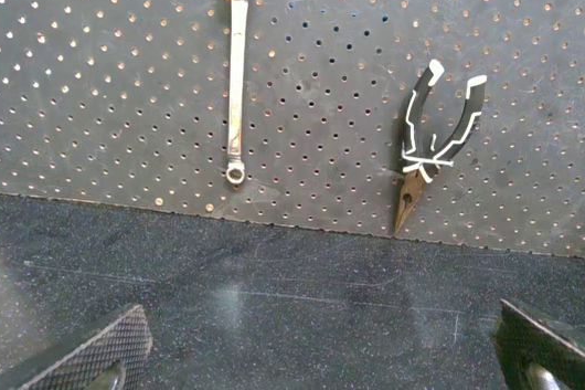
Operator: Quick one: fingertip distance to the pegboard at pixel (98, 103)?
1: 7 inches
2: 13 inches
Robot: 2
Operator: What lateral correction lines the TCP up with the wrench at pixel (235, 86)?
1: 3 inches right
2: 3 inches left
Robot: 2
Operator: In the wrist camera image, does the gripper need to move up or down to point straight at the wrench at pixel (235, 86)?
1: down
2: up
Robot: 2
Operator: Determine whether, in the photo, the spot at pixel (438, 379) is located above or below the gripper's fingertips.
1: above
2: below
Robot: 2
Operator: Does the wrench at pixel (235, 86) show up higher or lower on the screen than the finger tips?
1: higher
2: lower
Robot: 1
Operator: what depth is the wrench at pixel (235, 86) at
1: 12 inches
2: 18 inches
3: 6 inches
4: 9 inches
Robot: 1
